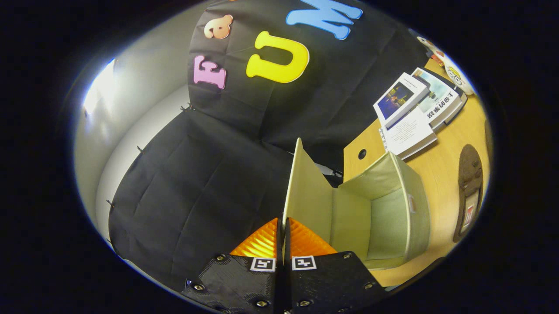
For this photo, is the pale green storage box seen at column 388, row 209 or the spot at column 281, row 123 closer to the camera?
pale green storage box seen at column 388, row 209
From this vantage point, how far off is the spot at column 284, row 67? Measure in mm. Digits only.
568
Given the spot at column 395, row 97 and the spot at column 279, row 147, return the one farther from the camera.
spot at column 279, row 147
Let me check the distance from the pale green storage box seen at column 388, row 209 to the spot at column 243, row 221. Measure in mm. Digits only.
745
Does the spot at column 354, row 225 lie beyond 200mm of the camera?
yep
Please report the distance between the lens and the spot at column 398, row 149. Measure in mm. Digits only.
312
